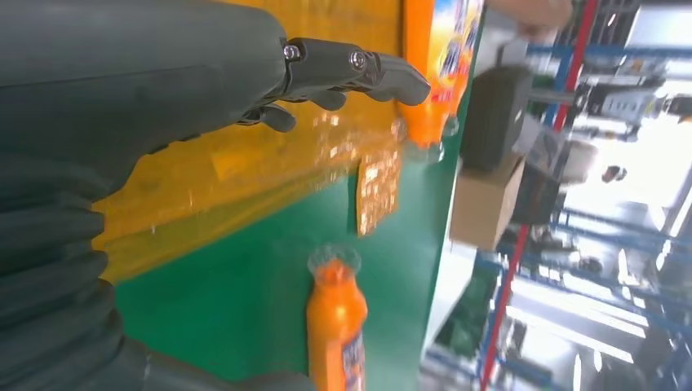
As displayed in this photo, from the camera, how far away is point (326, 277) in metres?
0.40
